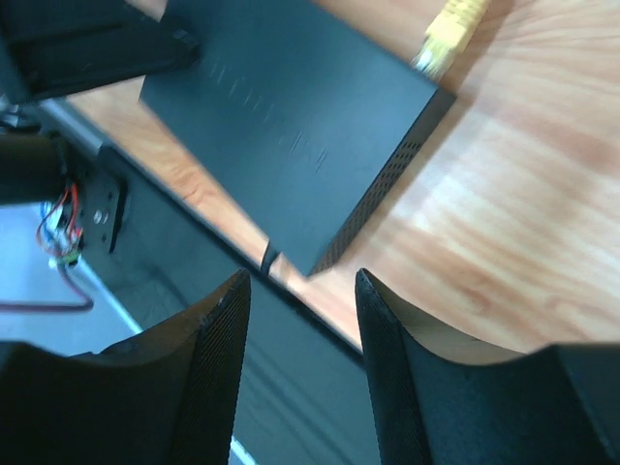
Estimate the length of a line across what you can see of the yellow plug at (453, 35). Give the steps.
Real size ≈ 1.5 cm
Edge pixels: (433, 21), (466, 44)
Apparent size = sqrt((466 - 433)^2 + (44 - 21)^2) = 40 px
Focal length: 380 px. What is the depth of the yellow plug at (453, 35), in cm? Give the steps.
Depth = focal length * real size / apparent size = 380 * 1.5 / 40 = 14.2 cm
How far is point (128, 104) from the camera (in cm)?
28.2
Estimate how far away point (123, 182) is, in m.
0.294
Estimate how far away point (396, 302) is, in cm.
10.8
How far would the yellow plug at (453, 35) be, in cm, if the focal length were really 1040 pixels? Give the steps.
Depth = focal length * real size / apparent size = 1040 * 1.5 / 40 = 39.0 cm
